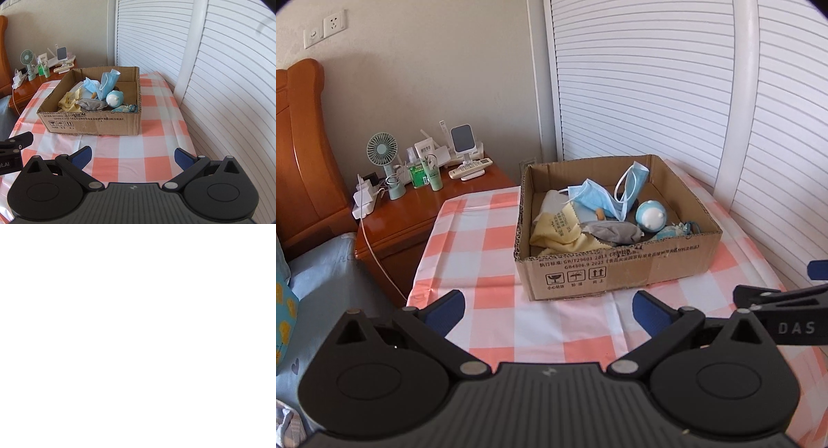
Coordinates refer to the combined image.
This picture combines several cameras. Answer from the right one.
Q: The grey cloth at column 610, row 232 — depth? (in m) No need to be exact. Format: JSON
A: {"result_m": 0.33}
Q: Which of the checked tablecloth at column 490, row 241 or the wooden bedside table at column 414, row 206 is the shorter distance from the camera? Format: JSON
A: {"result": "checked tablecloth"}
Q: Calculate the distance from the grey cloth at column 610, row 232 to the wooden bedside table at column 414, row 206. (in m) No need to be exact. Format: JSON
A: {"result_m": 0.56}
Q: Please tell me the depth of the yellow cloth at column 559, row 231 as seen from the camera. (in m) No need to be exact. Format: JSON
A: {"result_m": 0.37}
